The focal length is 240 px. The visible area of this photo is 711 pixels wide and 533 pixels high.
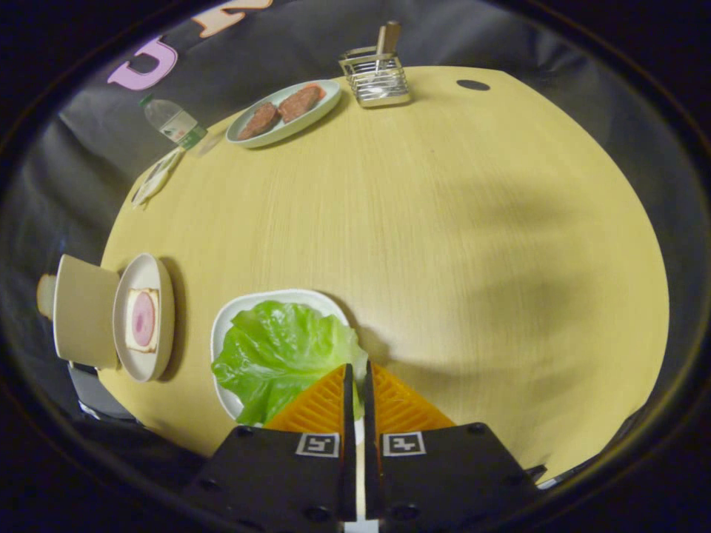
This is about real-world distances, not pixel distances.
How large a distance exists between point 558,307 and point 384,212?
0.18 metres

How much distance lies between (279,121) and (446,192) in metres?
0.32

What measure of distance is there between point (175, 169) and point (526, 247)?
0.67 metres

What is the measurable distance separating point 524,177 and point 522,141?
3.14 inches

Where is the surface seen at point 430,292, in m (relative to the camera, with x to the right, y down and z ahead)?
(0.057, 0.023, 0.177)

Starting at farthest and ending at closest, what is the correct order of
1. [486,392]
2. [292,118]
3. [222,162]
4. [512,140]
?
1. [222,162]
2. [292,118]
3. [512,140]
4. [486,392]

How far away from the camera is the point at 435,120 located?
24.7cm

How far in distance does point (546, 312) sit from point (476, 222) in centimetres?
10.6

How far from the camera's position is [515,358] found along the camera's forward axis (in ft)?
0.46

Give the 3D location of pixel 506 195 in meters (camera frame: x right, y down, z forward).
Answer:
(0.142, -0.079, 0.189)

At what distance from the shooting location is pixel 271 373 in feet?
0.52

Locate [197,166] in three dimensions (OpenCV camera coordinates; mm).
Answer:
(-316, -233, 370)

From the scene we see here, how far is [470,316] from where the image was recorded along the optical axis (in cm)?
16.3

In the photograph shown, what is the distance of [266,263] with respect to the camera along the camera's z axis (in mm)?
226

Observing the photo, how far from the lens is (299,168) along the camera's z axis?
0.882 ft

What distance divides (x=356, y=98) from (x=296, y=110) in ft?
0.32

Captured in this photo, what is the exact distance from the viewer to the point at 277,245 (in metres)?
0.23

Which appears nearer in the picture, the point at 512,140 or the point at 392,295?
the point at 392,295

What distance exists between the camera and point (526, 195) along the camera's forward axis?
0.601 ft

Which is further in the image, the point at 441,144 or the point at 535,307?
the point at 441,144

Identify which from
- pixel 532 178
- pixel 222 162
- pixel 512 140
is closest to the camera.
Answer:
pixel 532 178

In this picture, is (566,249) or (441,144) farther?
(441,144)

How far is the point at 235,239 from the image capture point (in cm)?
25.0
